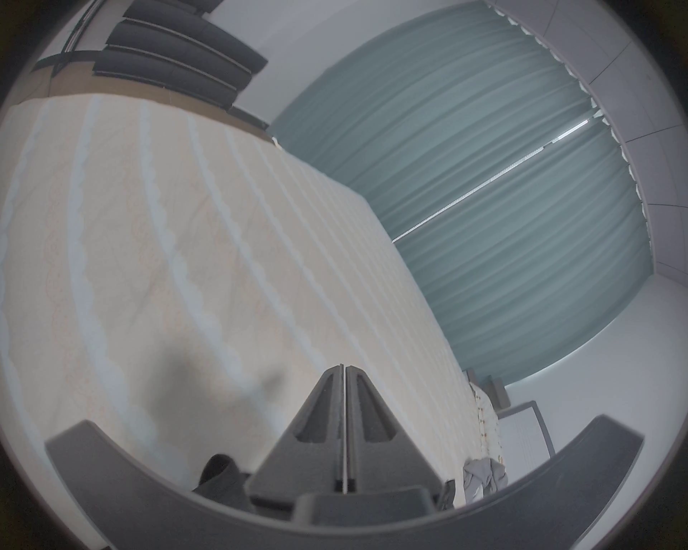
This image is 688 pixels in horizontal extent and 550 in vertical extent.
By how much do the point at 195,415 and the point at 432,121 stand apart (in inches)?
66.24

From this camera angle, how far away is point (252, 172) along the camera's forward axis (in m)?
0.264

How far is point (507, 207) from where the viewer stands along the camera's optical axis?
3.219ft

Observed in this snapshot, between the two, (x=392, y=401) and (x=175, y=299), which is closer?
(x=175, y=299)

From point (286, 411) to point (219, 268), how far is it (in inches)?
5.38

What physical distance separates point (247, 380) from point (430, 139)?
1.564 meters

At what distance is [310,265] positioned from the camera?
0.268 meters

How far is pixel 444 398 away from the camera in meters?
0.467

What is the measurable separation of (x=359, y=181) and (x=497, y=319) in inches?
59.85

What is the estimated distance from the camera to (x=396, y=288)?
0.611 meters

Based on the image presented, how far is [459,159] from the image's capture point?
1.025 m

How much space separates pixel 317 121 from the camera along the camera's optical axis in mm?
1323

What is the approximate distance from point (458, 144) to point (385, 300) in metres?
1.314

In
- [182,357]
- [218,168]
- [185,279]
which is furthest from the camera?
[218,168]

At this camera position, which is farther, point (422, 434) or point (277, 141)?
point (277, 141)

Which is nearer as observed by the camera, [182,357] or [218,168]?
[182,357]

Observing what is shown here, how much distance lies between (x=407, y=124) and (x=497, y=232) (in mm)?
1007

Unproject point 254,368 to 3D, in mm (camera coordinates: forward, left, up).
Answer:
(129, 70, -74)

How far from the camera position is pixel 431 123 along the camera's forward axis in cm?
102.4

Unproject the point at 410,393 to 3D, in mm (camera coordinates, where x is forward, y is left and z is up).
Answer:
(313, -131, -233)

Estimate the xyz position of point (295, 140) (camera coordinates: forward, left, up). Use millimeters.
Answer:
(1441, 438, 1220)

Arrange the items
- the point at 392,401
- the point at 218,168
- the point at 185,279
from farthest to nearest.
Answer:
1. the point at 392,401
2. the point at 218,168
3. the point at 185,279

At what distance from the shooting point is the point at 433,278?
4.266 feet
